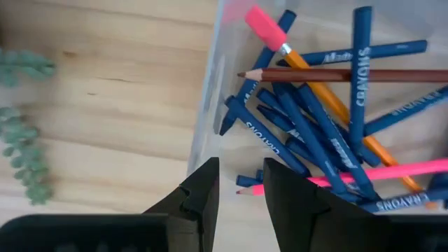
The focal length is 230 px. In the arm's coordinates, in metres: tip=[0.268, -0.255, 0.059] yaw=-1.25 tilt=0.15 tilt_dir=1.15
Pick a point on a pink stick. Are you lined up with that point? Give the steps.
Pink stick: pixel (391, 173)
Where the gripper would land: (245, 130)
Gap right in the image ~ 0.096 m
Gap up in the image ~ -0.020 m
Image right, in the arm's axes = (cos(yaw), sin(yaw)) = (cos(-1.25), sin(-1.25)) = (0.315, -0.949)
Image up, in the arm's axes = (-sin(yaw), cos(yaw)) = (0.949, 0.315)
Move = gap right * image right + gap up * image up = 0.096 * (0.315, -0.949) + (-0.020) * (0.949, 0.315) = (0.011, -0.097) m
Target = tip + move = (0.268, -0.255) + (0.011, -0.097) = (0.279, -0.352) m
Distance to move = sqrt(0.011**2 + (-0.097)**2) = 0.098 m
Lined up (within 0.02 m)? 0.098 >= 0.02, so no
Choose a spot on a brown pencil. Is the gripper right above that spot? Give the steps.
Brown pencil: pixel (336, 74)
Where the gripper would land: (245, 130)
Gap right in the image ~ 0.050 m
Gap up in the image ~ 0.042 m
Image right, in the arm's axes = (cos(yaw), sin(yaw)) = (cos(-1.25), sin(-1.25)) = (0.315, -0.949)
Image up, in the arm's axes = (-sin(yaw), cos(yaw)) = (0.949, 0.315)
Move = gap right * image right + gap up * image up = 0.050 * (0.315, -0.949) + 0.042 * (0.949, 0.315) = (0.056, -0.034) m
Target = tip + move = (0.268, -0.255) + (0.056, -0.034) = (0.324, -0.289) m
Distance to move = sqrt(0.056**2 + (-0.034)**2) = 0.066 m
Lined up (within 0.02 m)? 0.066 >= 0.02, so no
